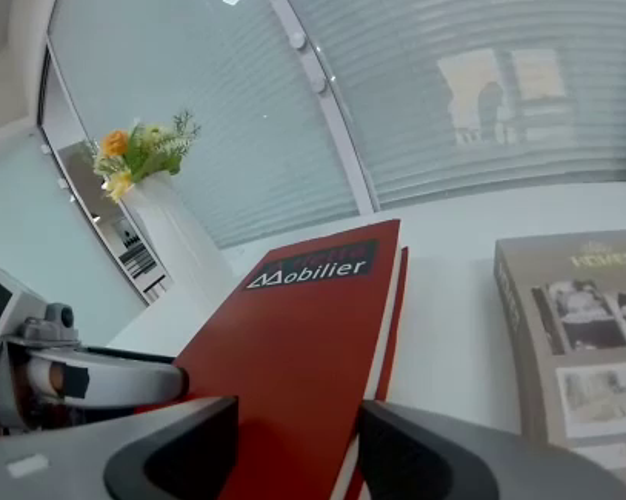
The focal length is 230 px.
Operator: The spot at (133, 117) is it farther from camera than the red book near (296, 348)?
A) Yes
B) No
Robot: A) Yes
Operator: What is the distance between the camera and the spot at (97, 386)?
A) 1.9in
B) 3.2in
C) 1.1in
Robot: B) 3.2in
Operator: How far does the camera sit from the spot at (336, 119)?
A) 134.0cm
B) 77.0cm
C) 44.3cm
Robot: C) 44.3cm
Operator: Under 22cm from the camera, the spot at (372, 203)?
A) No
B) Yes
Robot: A) No
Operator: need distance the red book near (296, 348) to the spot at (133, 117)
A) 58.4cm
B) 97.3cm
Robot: B) 97.3cm
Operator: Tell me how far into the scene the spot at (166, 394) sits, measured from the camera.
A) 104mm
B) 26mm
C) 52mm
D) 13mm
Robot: A) 104mm
